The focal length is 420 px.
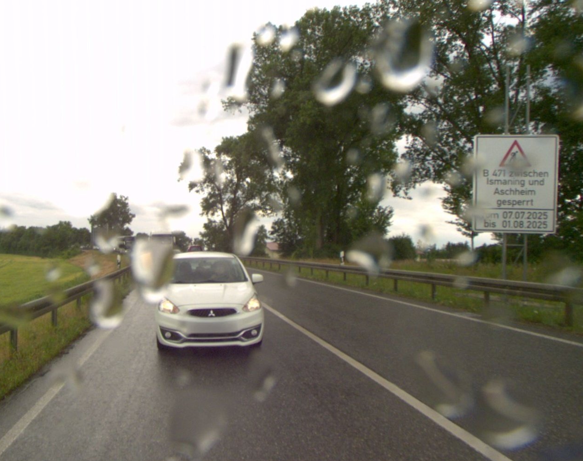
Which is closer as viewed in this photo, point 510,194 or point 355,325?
point 355,325

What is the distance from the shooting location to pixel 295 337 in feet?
25.7

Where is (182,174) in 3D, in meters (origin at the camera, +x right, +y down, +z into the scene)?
(-20.98, -10.60, 77.69)

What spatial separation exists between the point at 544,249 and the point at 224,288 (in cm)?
4092

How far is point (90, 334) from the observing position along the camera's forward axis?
298 inches

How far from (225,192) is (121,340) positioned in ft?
228

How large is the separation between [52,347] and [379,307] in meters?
8.15

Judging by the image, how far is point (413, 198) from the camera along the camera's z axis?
48.5 meters

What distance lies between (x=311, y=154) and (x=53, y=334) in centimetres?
3814

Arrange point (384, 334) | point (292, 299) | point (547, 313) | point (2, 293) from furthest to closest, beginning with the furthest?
point (2, 293) → point (292, 299) → point (547, 313) → point (384, 334)

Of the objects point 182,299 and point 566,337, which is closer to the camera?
point 182,299

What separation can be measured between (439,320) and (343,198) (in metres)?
56.8

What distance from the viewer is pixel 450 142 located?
44819 millimetres

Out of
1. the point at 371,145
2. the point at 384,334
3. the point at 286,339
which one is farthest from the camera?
the point at 371,145

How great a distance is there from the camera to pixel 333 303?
12481mm

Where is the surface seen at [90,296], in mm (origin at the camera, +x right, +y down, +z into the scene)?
(-5326, 1733, 10178)

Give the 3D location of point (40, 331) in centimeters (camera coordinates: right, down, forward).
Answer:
(-491, 198, 728)

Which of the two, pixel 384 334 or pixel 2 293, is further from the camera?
pixel 2 293

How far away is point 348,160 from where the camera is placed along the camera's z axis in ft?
181

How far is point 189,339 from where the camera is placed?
6227 millimetres

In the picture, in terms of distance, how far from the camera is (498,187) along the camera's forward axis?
40.4 feet

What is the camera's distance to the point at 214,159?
3088 inches

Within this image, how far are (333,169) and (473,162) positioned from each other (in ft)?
113
